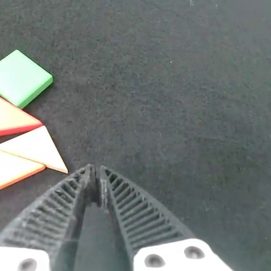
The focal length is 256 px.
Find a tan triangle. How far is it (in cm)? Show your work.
Location: (34, 148)
Edge pixels: (30, 160), (42, 126)
Apparent size = √((42 − 30)² + (160 − 126)²) = 36 px
Physical size ≈ 2.3 cm
Distance = focal length × physical size / apparent size = 256 × 2.3 / 36 = 16.4 cm
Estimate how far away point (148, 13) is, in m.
0.223
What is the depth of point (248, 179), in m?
0.177
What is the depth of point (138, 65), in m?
0.201
